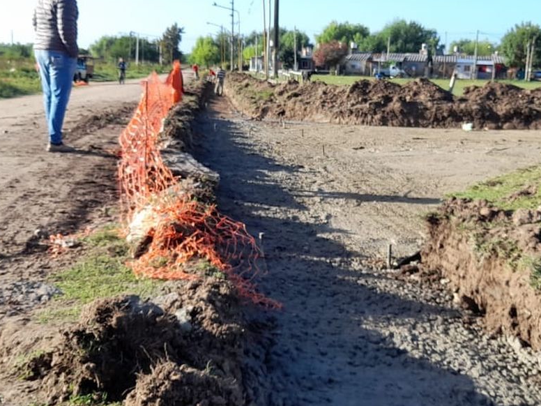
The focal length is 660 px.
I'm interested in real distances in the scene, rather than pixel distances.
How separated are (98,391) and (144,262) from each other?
1.78 meters

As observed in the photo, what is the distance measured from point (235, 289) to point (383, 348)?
40.7 inches

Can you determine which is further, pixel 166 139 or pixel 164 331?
pixel 166 139

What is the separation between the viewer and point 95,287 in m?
4.24

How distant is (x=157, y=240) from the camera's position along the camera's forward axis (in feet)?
15.8

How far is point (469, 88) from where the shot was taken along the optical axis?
73.6 ft

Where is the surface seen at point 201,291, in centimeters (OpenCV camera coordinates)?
(-38, 49, 376)

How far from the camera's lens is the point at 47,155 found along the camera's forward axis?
8740 mm

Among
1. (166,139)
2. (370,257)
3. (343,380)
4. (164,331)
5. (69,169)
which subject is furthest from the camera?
(166,139)

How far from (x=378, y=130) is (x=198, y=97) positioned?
8.18 m

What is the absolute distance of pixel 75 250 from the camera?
503 centimetres

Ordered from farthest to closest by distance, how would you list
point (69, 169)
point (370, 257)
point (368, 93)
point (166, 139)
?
point (368, 93) > point (166, 139) > point (69, 169) > point (370, 257)

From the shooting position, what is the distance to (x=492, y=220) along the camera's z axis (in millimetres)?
5859

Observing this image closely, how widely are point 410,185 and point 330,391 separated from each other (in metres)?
6.18

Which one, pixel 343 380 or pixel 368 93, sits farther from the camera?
pixel 368 93

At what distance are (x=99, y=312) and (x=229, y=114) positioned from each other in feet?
65.0

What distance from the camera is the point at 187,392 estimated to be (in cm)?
262

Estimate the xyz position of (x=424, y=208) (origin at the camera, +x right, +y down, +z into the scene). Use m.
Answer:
(1.89, 0.07, 8.02)

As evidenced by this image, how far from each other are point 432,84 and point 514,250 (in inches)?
730

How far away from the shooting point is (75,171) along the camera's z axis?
25.7 feet

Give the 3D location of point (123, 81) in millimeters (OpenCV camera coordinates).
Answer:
(-9441, -7867, 43604)

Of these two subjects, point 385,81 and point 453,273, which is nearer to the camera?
point 453,273

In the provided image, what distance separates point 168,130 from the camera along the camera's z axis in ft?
35.6
